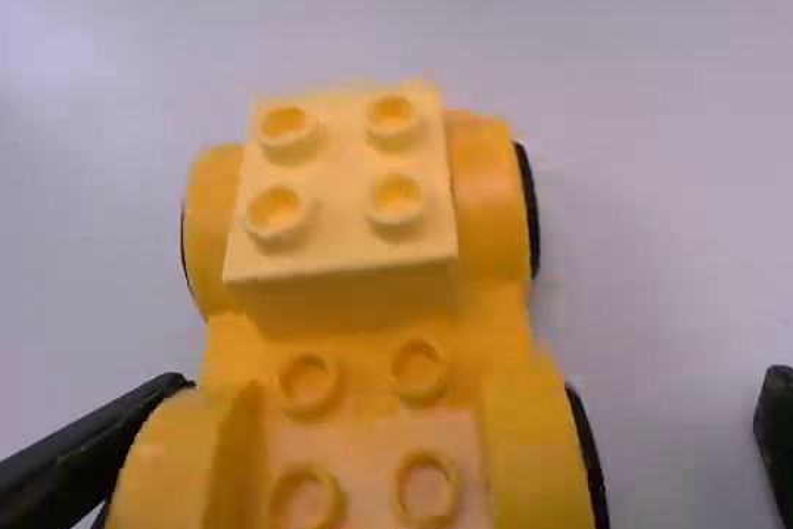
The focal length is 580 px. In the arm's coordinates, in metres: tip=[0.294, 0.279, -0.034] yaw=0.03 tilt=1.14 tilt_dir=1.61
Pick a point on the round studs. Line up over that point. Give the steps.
Round studs: pixel (420, 370)
Going straight down, the gripper lands at: (476, 404)
Offset right in the picture ≈ -0.008 m
Offset up in the picture ≈ 0.001 m
Picture right, in the arm's axes = (cos(yaw), sin(yaw)) = (cos(0.03), sin(0.03)) = (1.000, 0.030)
Picture up, in the arm's axes = (-sin(yaw), cos(yaw)) = (-0.030, 1.000)
Move = offset right * picture right + offset up * picture up = -0.008 * (1.000, 0.030) + 0.001 * (-0.030, 1.000) = (-0.008, 0.001) m
Target = tip + move = (0.294, 0.279) + (-0.008, 0.001) = (0.286, 0.280) m
Length of the move = sqrt((-0.008)^2 + 0.001^2) = 0.008 m
Lined up to begin with (within 0.02 m)? 0.008 < 0.02, so yes
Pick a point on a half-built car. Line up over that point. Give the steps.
Half-built car: pixel (367, 319)
Going straight down, the gripper lands at: (476, 404)
Offset right in the picture ≈ -0.017 m
Offset up in the picture ≈ 0.010 m
Picture right, in the arm's axes = (cos(yaw), sin(yaw)) = (cos(0.03), sin(0.03)) = (1.000, 0.030)
Picture up, in the arm's axes = (-sin(yaw), cos(yaw)) = (-0.030, 1.000)
Move = offset right * picture right + offset up * picture up = -0.017 * (1.000, 0.030) + 0.010 * (-0.030, 1.000) = (-0.017, 0.009) m
Target = tip + move = (0.294, 0.279) + (-0.017, 0.009) = (0.277, 0.288) m
Length of the move = sqrt((-0.017)^2 + 0.009^2) = 0.019 m
Lined up to begin with (within 0.02 m)? 0.019 < 0.02, so yes
